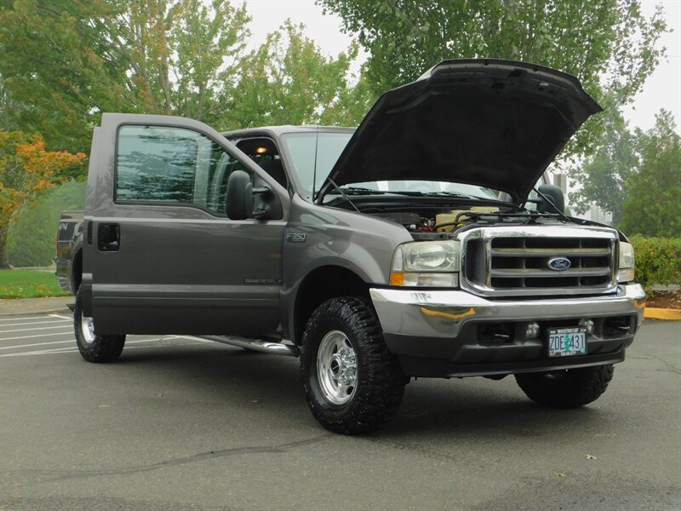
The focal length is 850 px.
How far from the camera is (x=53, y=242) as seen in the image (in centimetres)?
5891

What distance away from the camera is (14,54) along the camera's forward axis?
2169 centimetres

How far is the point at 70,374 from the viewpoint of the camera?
25.7 ft

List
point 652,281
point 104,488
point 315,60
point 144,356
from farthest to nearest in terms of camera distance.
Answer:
1. point 315,60
2. point 652,281
3. point 144,356
4. point 104,488

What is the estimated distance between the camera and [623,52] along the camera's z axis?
2231 cm

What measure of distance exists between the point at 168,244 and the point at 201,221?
30 cm

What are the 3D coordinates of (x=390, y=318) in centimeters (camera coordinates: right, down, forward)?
(29, 37, 502)

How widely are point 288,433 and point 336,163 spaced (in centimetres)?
185

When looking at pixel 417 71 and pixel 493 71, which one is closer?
pixel 493 71

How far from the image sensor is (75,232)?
339 inches

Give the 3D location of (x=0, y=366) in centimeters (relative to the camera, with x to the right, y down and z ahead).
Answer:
(-331, 108, 830)

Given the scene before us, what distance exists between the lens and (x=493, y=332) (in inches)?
198

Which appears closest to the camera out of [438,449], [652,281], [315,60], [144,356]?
[438,449]

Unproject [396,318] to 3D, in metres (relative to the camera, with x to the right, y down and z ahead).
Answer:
(0.33, 0.37, 4.98)

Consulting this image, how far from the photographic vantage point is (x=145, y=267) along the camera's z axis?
20.6ft

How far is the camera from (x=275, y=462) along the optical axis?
4.75 metres

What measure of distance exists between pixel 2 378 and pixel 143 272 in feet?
7.36

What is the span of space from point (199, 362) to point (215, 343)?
58.5 inches

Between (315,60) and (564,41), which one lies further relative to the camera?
(315,60)

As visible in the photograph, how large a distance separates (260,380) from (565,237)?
10.9 ft

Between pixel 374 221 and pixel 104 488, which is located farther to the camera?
pixel 374 221

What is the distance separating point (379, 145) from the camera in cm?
583

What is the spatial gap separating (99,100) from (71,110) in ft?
2.58
